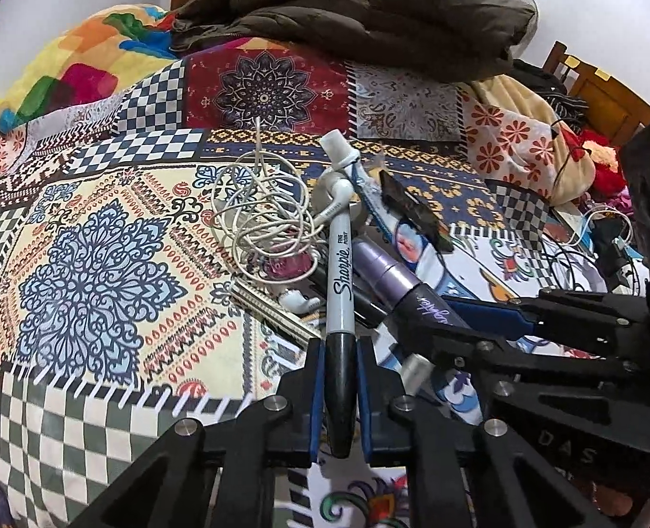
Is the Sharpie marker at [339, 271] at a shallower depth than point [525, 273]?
yes

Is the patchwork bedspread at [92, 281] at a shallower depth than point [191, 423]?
no

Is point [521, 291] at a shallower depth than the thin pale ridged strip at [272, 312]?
no

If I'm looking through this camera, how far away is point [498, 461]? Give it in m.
The depth is 0.048 m.

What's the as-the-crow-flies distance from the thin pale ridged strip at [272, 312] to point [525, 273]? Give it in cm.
Best guess: 19.9 cm.

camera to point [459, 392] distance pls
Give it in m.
Around 0.135 m.

